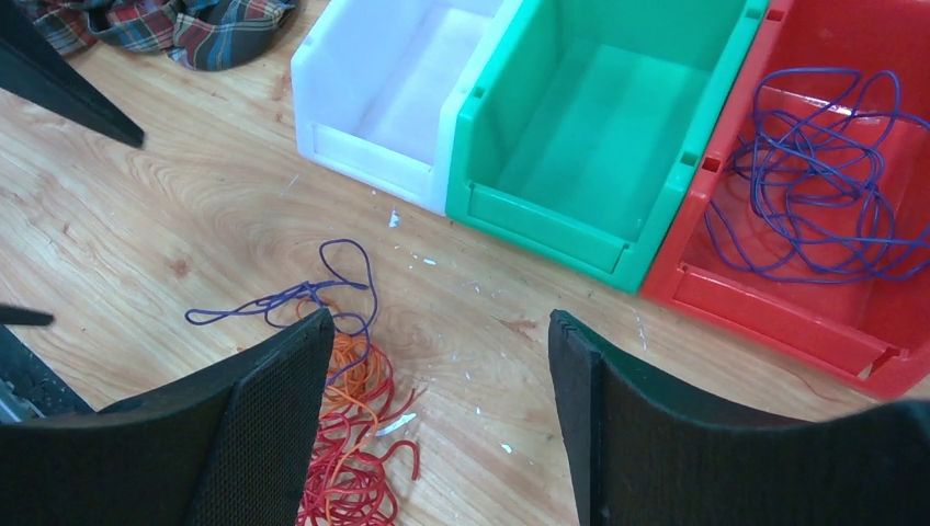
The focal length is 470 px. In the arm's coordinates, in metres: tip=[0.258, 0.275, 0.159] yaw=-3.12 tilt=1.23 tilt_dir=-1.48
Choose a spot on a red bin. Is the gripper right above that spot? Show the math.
Red bin: at (857, 351)
Where the gripper would land: (501, 375)
Gap right in the image ~ 0.169 m
Gap up in the image ~ 0.001 m
Image right, in the arm's axes = (cos(yaw), sin(yaw)) = (cos(-3.12), sin(-3.12)) = (-1.000, -0.022)
Image up, in the arm's axes = (-sin(yaw), cos(yaw)) = (0.022, -1.000)
Move = gap right * image right + gap up * image up = 0.169 * (-1.000, -0.022) + 0.001 * (0.022, -1.000) = (-0.169, -0.005) m
Target = tip + move = (0.258, 0.275) + (-0.169, -0.005) = (0.089, 0.270) m
Distance to move = sqrt((-0.169)**2 + (-0.005)**2) = 0.169 m
Lined up (within 0.02 m)? 0.169 >= 0.02, so no
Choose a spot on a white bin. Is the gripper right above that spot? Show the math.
White bin: at (388, 60)
Where the gripper would land: (501, 375)
Gap right in the image ~ -0.078 m
Gap up in the image ~ 0.237 m
Image right, in the arm's axes = (cos(yaw), sin(yaw)) = (cos(-3.12), sin(-3.12)) = (-1.000, -0.022)
Image up, in the arm's axes = (-sin(yaw), cos(yaw)) = (0.022, -1.000)
Move = gap right * image right + gap up * image up = -0.078 * (-1.000, -0.022) + 0.237 * (0.022, -1.000) = (0.083, -0.235) m
Target = tip + move = (0.258, 0.275) + (0.083, -0.235) = (0.341, 0.040) m
Distance to move = sqrt(0.083**2 + (-0.235)**2) = 0.249 m
Lined up (within 0.02 m)? 0.249 >= 0.02, so no
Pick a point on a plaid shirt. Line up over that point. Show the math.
Plaid shirt: at (211, 33)
Where the gripper would land: (501, 375)
Gap right in the image ~ -0.241 m
Gap up in the image ~ 0.292 m
Image right, in the arm's axes = (cos(yaw), sin(yaw)) = (cos(-3.12), sin(-3.12)) = (-1.000, -0.022)
Image up, in the arm's axes = (-sin(yaw), cos(yaw)) = (0.022, -1.000)
Move = gap right * image right + gap up * image up = -0.241 * (-1.000, -0.022) + 0.292 * (0.022, -1.000) = (0.247, -0.287) m
Target = tip + move = (0.258, 0.275) + (0.247, -0.287) = (0.505, -0.012) m
Distance to move = sqrt(0.247**2 + (-0.287)**2) = 0.379 m
Lined up already (within 0.02 m)? 0.379 >= 0.02, so no
